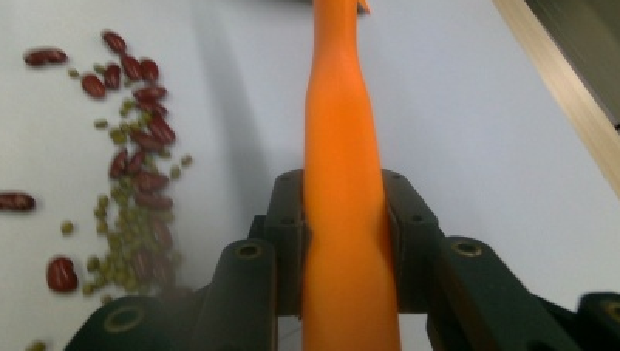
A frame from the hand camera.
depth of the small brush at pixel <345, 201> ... 7.2 centimeters
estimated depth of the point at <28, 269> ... 12.4 centimeters
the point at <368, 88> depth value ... 22.4 centimeters
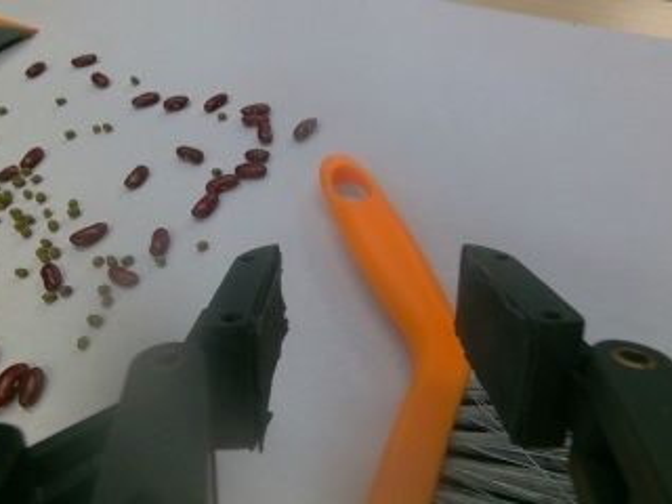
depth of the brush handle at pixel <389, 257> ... 17.7 centimeters
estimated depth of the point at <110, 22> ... 34.1 centimeters
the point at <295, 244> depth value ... 19.4 centimeters
